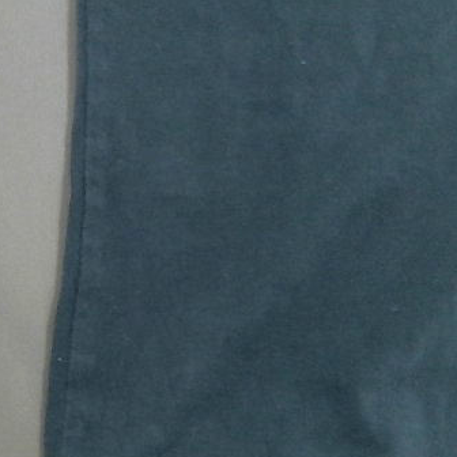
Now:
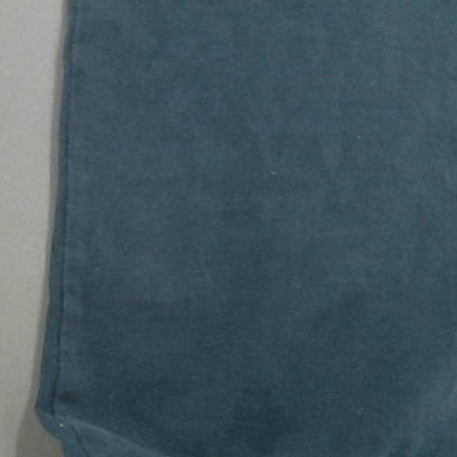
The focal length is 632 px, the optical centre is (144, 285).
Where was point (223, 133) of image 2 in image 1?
[250, 20]
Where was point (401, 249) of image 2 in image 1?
[438, 143]
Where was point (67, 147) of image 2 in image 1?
[85, 33]
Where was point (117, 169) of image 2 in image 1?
[139, 56]
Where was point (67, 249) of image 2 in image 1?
[87, 140]
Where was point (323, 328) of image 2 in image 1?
[355, 224]
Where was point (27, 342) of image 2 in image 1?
[48, 235]
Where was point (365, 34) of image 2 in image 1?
out of view
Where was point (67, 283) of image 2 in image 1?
[88, 175]
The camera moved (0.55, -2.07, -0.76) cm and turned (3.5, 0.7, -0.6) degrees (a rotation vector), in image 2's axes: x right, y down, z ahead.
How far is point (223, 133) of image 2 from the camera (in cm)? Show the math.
Same point in image 1: (250, 20)
Lens distortion: small
Corrected for the turn = (250, 20) rotated by (-3.5, -0.7, 0.6) degrees = (242, 66)
Disparity in y = 66 - 133 = -67 px
Pixels from centre = 66 - 285 = -219 px
Depth = (focal length * move down - pixels from centre * move ahead) / disparity = (632 * (-2.07) - (-219) * (-0.76)) / (-67) = (-1308.24 - 166.44) / (-67) = -1474.68 / (-67) = 22.0 cm
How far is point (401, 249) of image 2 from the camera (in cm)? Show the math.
Same point in image 1: (438, 143)
Lens distortion: small
Corrected for the turn = (438, 143) rotated by (-3.5, -0.7, 0.6) degrees = (427, 187)
Disparity in y = 187 - 249 = -62 px
Pixels from centre = 187 - 285 = -98 px
Depth = (focal length * move down - pixels from centre * move ahead) / disparity = (632 * (-2.07) - (-98) * (-0.76)) / (-62) = (-1308.24 - 74.48) / (-62) = -1382.72 / (-62) = 22.3 cm
